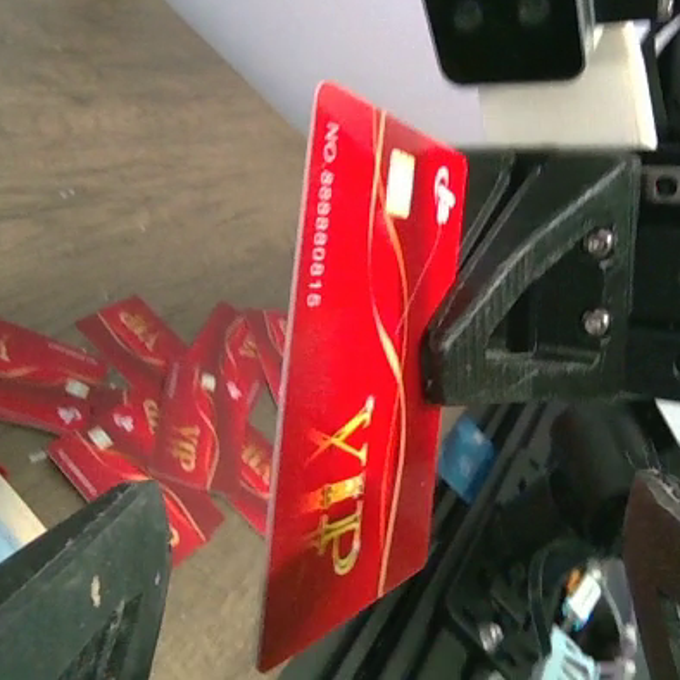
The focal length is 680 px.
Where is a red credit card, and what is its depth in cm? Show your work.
Location: (380, 223)
Opposite edges: (339, 624), (390, 117)
Size in pixels = √((390 - 339)² + (624 - 117)²) = 510 px
True size ≈ 8.5 cm
Distance = focal length · true size / size in pixels = 680 · 8.5 / 510 = 11.3 cm
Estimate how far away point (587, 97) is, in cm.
18.9
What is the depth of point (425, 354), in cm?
12.9
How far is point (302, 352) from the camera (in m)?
0.100
